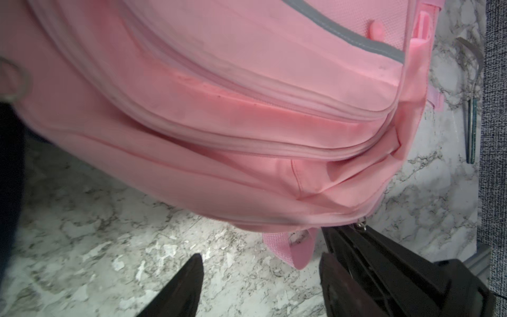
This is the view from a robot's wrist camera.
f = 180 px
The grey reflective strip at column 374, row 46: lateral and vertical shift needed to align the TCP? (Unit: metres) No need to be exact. right: 0.08 metres, up: 0.10 metres
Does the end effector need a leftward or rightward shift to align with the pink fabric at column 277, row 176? right
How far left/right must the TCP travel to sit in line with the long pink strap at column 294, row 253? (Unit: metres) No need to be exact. right: 0.04 metres
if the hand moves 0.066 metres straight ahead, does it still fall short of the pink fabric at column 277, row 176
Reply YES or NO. NO
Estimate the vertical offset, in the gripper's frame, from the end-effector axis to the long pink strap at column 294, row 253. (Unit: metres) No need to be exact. down: 0.06 metres
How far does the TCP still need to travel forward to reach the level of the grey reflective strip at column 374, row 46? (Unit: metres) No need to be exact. 0.08 metres
